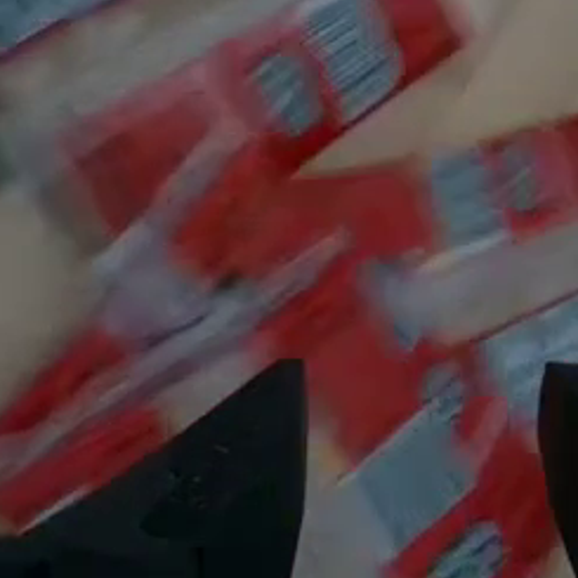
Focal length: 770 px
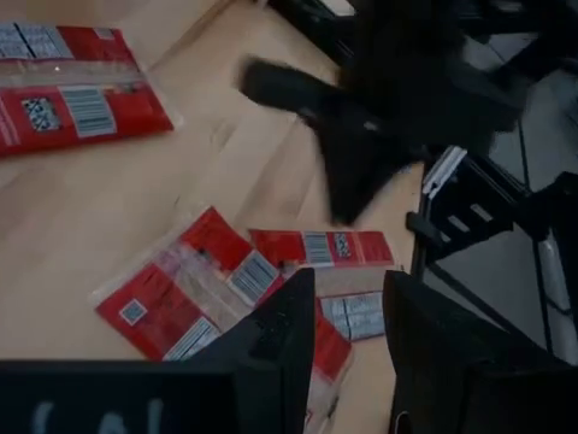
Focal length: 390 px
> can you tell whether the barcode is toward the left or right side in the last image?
left
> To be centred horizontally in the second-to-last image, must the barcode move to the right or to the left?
left
